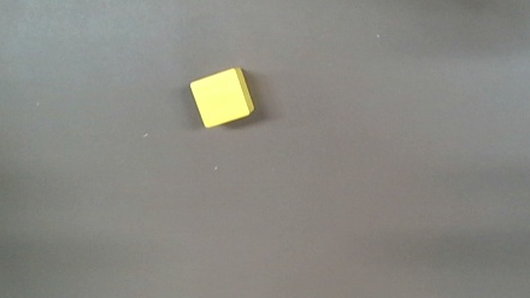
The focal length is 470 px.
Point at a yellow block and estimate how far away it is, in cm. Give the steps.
Pixel: (223, 99)
Edges: (197, 106), (248, 89)
Size in pixels = √((248 - 197)² + (106 - 89)²) = 54 px
Physical size ≈ 5.6 cm
Depth = focal length · physical size / size in pixels = 470 · 5.6 / 54 = 48.7 cm
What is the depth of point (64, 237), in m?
0.58
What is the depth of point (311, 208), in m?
0.55
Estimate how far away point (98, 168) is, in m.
0.56
